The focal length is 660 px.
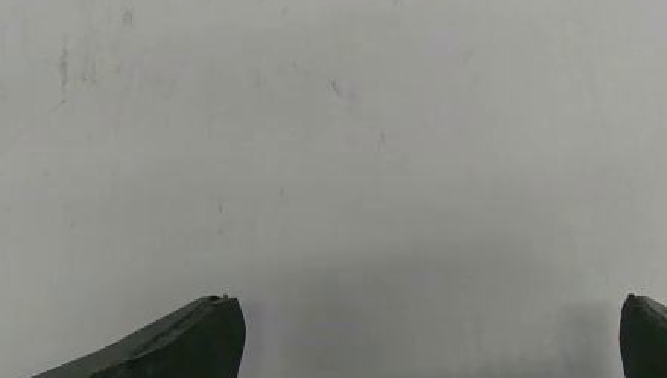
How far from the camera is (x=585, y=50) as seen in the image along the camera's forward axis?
0.662ft

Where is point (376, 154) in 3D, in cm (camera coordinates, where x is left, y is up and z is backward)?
(-1.3, 1.1, -20.8)

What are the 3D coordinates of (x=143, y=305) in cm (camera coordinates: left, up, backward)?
(5.6, -3.5, -21.0)

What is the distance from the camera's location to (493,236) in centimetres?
19.0

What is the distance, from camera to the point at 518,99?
202 millimetres

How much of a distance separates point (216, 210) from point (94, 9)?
0.094 meters

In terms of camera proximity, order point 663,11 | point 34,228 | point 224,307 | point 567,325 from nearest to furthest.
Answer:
1. point 224,307
2. point 567,325
3. point 663,11
4. point 34,228

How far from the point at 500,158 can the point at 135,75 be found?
12.7 cm

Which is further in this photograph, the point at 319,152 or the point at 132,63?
the point at 132,63

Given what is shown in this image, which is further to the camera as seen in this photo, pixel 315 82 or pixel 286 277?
pixel 315 82

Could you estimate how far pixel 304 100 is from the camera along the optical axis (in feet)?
0.724

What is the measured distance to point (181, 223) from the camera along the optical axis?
8.51 inches

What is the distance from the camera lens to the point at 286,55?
229mm

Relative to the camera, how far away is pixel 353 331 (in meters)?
0.190

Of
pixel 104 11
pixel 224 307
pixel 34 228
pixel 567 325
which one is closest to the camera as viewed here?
pixel 224 307

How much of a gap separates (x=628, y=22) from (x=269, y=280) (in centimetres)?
13.7

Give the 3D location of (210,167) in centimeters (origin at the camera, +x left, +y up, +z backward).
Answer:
(3.8, 0.7, -22.1)

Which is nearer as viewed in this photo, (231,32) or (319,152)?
(319,152)

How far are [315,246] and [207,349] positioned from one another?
0.071 m

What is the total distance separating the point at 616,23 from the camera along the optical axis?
202 mm

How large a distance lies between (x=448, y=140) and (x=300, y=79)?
5.4 cm

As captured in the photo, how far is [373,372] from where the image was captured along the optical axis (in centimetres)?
18.5

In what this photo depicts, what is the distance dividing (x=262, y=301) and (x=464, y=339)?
6.1 centimetres
